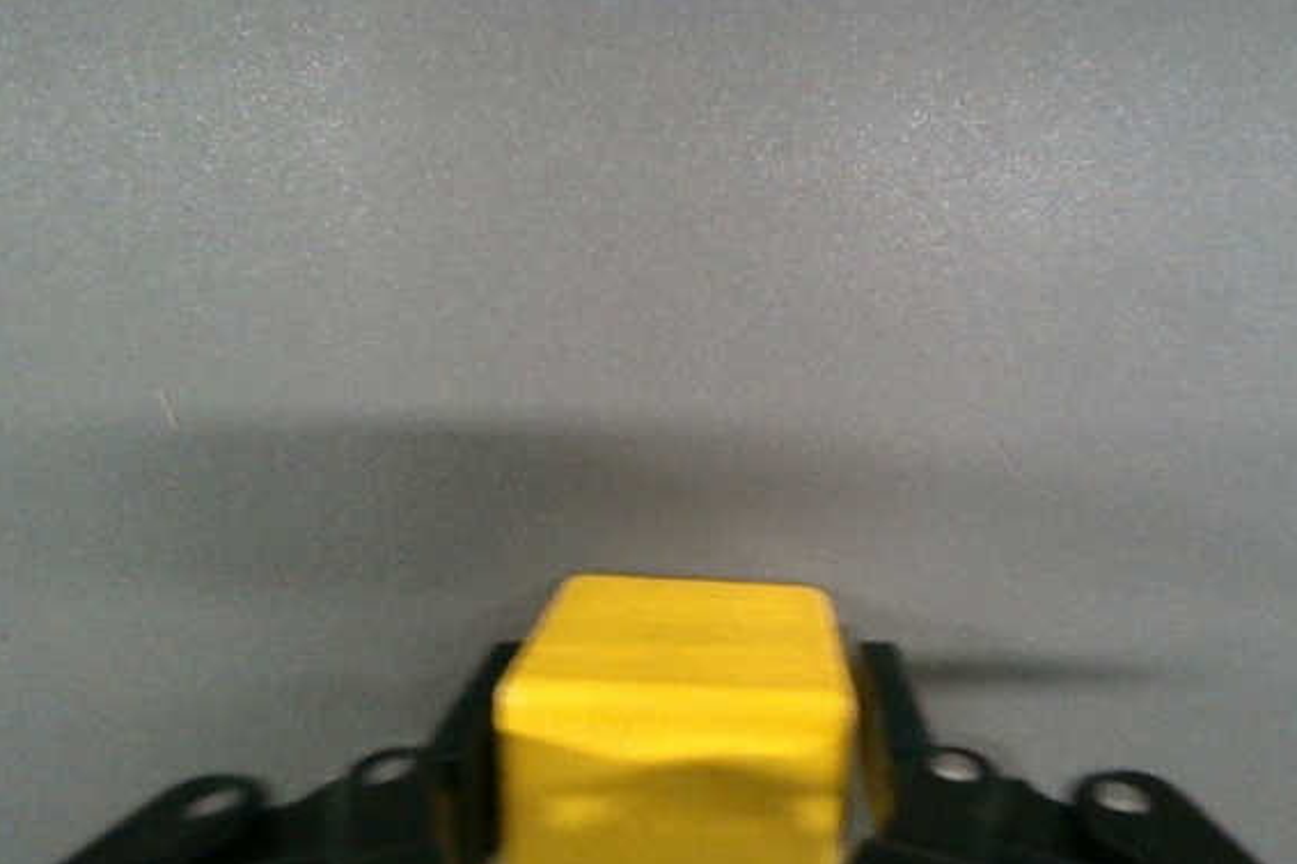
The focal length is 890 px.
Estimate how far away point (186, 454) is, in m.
0.170
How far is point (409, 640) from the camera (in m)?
0.174
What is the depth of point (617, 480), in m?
0.171
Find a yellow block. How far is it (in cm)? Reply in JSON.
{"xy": [674, 713], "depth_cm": 12.2}
